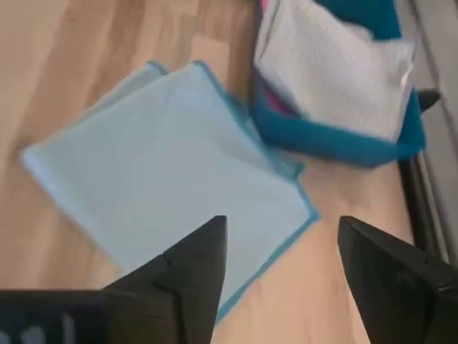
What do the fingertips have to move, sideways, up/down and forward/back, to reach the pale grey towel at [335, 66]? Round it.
Right by 7 cm, then up by 5 cm, then forward by 25 cm

